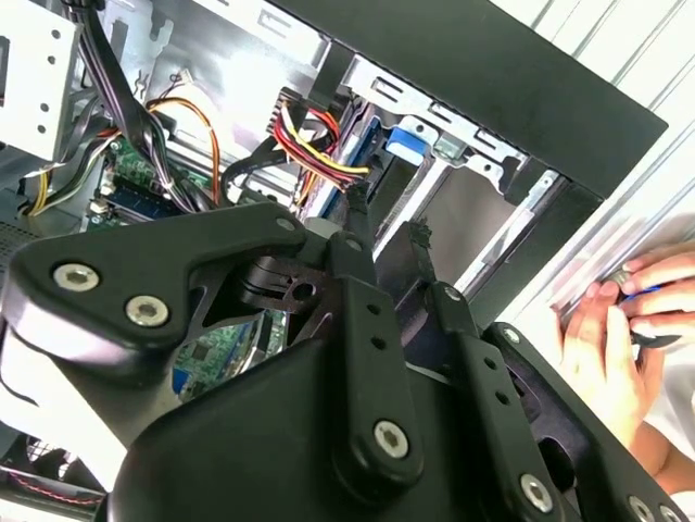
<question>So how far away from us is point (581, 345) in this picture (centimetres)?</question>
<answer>40.6 centimetres.</answer>
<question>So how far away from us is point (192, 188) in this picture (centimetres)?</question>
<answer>29.2 centimetres.</answer>
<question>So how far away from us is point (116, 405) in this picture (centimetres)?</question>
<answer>6.4 centimetres.</answer>
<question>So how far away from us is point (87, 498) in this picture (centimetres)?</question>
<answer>32.7 centimetres.</answer>
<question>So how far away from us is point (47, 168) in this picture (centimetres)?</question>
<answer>25.4 centimetres.</answer>
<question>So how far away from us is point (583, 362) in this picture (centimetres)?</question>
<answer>41.2 centimetres.</answer>
